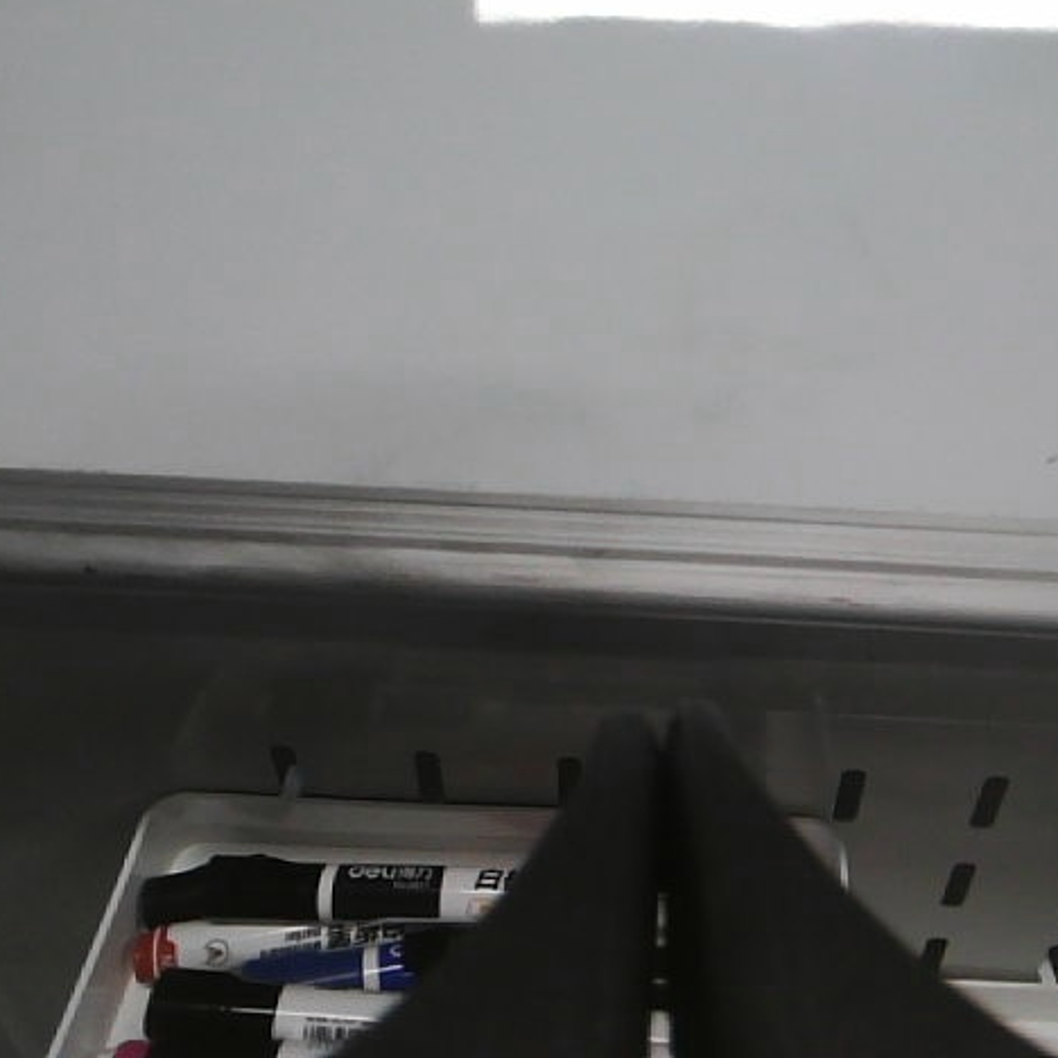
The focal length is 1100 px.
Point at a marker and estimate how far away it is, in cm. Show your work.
Location: (238, 887)
Edges: (329, 864), (330, 920)
Span in pixels = sqrt((330 - 329)^2 + (920 - 864)^2) = 56 px
Actual span: about 1.4 cm
Distance from the camera = focal length * actual span / span in pixels = 1100 * 1.4 / 56 = 27.5 cm
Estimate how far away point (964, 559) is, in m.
0.203
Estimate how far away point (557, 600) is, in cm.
20.4
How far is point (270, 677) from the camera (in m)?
0.292
